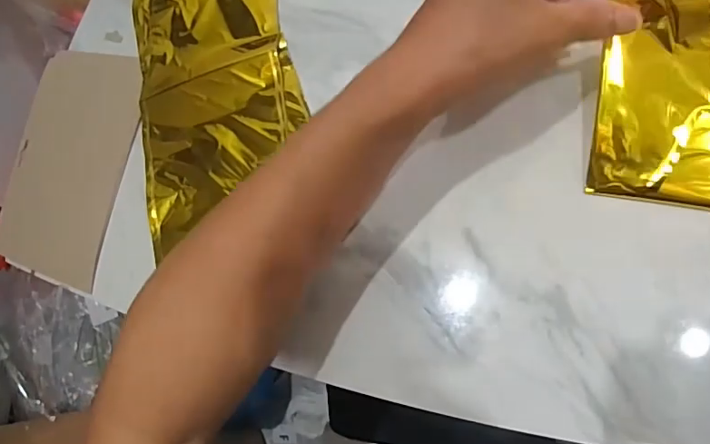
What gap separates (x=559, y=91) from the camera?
32.9cm

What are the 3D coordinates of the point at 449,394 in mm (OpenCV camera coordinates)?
(53, 102, 314)

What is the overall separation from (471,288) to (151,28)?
0.35 meters

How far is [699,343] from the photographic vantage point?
0.890 ft

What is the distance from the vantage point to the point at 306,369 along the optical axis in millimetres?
344

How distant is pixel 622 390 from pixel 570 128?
0.16 m

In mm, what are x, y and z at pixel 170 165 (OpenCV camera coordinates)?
(-142, -42, 407)

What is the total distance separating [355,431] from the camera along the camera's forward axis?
1.603 ft

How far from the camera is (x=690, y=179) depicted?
0.28 metres

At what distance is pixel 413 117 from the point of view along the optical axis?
0.26m

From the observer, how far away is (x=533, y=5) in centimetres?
25.1

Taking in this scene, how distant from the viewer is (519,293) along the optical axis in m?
0.31

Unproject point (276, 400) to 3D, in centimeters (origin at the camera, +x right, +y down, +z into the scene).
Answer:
(-15.7, 32.2, 99.6)

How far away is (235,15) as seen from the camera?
16.60 inches
